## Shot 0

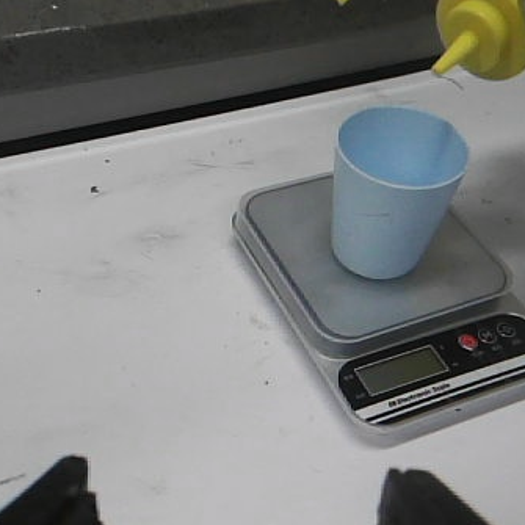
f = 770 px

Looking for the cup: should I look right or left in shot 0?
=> right
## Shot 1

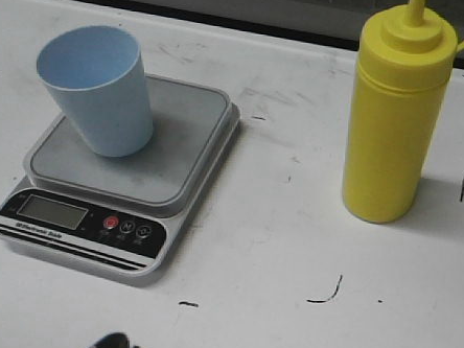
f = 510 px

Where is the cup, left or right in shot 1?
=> left
